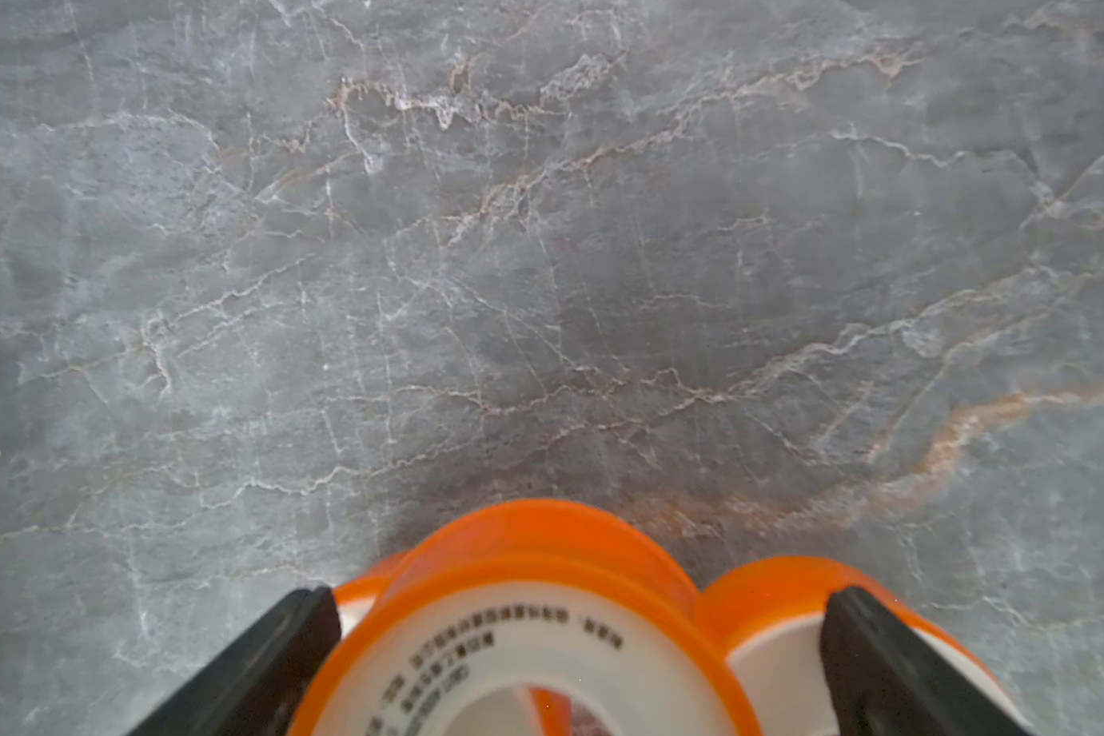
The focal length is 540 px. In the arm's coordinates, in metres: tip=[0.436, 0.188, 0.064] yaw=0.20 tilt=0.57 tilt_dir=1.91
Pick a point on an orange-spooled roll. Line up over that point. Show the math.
Orange-spooled roll: at (516, 654)
Spot straight below the gripper: (581, 616)
Offset right in the picture ≈ -0.008 m
Offset up in the picture ≈ 0.003 m
Picture right, in the arm's axes = (cos(yaw), sin(yaw)) = (cos(0.20), sin(0.20)) = (0.980, 0.199)
Picture up, in the arm's axes = (-sin(yaw), cos(yaw)) = (-0.199, 0.980)
Move = offset right · picture right + offset up · picture up = -0.008 · (0.980, 0.199) + 0.003 · (-0.199, 0.980) = (-0.008, 0.001) m
Goal = tip + move = (0.436, 0.188) + (-0.008, 0.001) = (0.428, 0.189) m
Distance to move = √((-0.008)² + 0.001²) = 0.008 m
Lined up already (within 0.02 m)? 0.008 < 0.02, so yes
